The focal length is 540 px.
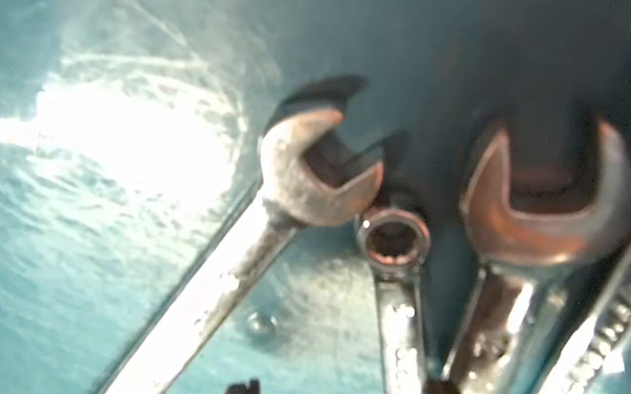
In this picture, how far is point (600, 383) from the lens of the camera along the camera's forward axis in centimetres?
10.3

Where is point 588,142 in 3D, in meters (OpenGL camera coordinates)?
(0.043, 0.008, -0.082)

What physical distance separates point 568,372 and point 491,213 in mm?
37

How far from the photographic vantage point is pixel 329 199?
0.303 ft

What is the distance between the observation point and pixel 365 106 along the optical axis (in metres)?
0.085

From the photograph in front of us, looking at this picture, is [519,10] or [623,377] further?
[623,377]

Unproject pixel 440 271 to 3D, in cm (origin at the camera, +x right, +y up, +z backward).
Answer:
(2.3, -1.2, -9.9)

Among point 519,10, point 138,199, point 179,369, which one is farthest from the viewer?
point 179,369

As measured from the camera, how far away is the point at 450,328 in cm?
10.5

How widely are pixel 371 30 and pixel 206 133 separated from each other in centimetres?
3.1

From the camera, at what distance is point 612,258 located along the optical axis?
92 mm

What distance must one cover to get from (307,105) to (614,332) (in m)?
0.067

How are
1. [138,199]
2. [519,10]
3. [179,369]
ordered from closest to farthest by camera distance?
[519,10], [138,199], [179,369]

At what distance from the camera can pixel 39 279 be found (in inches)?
4.21

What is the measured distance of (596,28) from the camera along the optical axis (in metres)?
0.074

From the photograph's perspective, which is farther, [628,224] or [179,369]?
[179,369]

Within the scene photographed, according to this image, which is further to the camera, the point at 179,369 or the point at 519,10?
the point at 179,369

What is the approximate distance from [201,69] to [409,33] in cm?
3.3

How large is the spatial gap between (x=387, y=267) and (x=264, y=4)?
0.047 m

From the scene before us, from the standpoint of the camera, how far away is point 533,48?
0.077 m

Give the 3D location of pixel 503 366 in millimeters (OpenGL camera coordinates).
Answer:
(35, -28, -105)

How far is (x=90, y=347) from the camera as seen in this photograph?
0.116 metres
